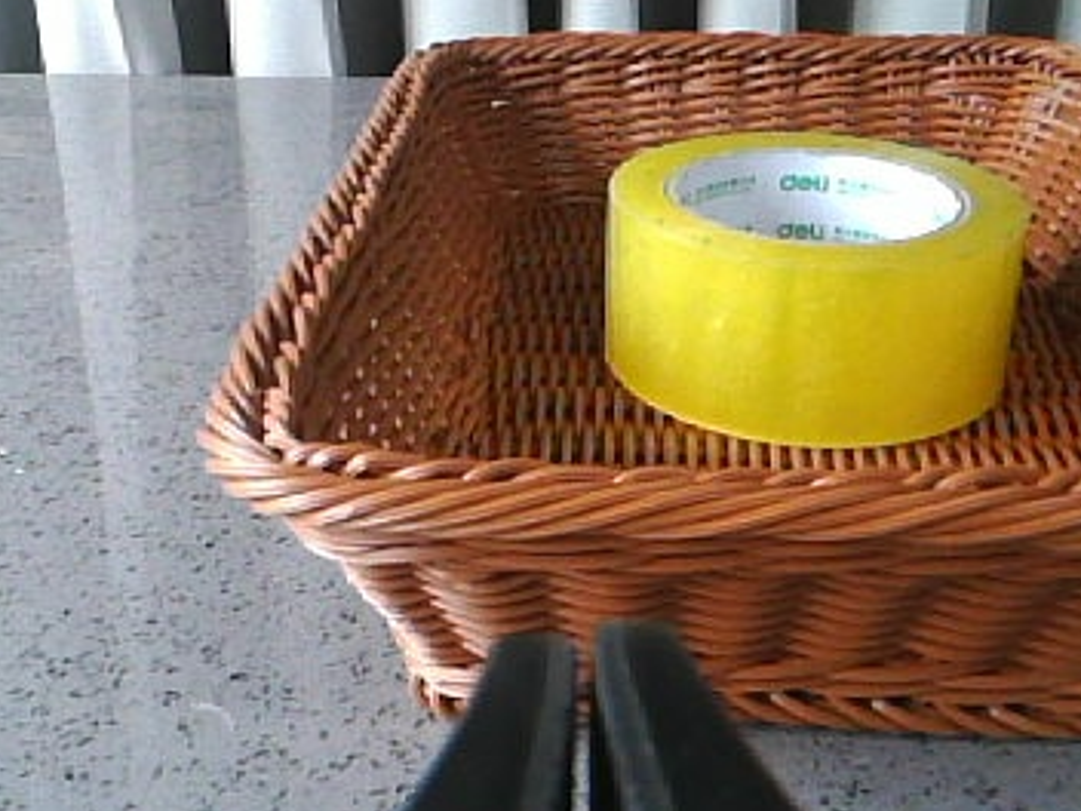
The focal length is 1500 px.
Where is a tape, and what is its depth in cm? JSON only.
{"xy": [809, 287], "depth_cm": 36.4}
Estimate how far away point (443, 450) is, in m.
0.367
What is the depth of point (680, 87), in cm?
53.9
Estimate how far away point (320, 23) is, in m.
0.752
